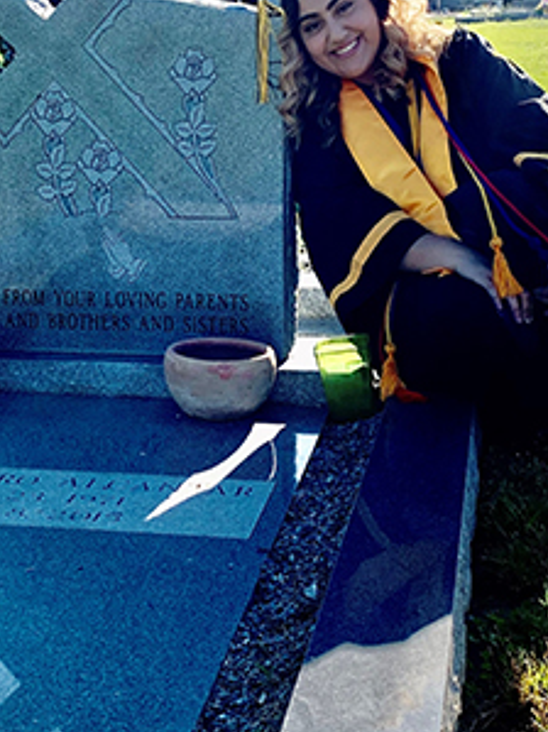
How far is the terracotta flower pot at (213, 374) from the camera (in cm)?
376.2
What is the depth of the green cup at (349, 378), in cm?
362.7
